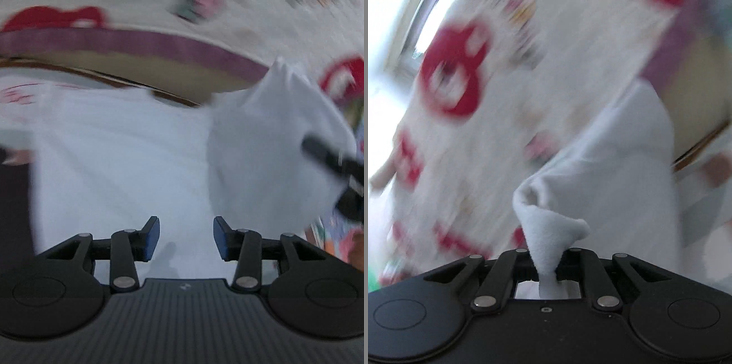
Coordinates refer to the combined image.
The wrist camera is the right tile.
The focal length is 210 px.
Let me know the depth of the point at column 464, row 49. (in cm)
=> It's 32.4 cm away.
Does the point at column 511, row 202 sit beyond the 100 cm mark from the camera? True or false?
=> false
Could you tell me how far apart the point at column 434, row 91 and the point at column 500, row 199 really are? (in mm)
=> Straight line: 311 mm.
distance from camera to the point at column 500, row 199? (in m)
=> The depth is 0.514 m.
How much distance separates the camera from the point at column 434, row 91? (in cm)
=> I'd estimate 39.6 cm.
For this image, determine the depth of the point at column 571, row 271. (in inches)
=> 3.6 in from the camera.
